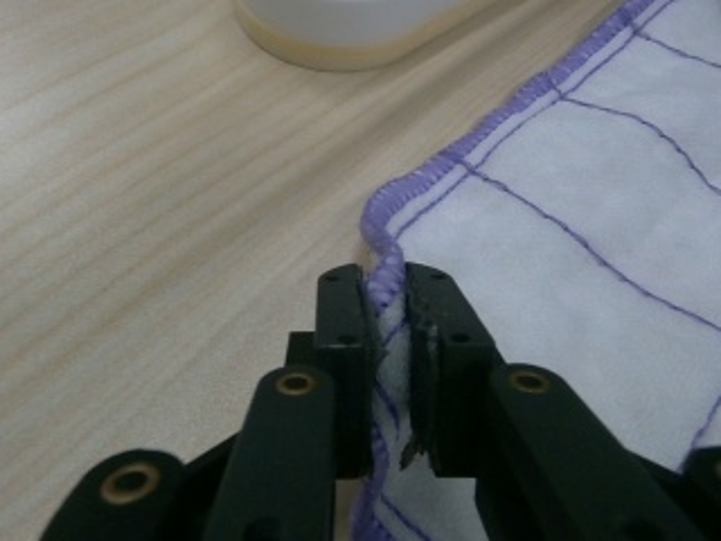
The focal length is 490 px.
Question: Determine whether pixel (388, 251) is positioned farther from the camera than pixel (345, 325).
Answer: Yes

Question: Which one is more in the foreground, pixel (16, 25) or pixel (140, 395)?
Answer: pixel (140, 395)

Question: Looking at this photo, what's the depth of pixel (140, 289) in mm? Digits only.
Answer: 114

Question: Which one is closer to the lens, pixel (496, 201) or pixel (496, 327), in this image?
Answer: pixel (496, 327)

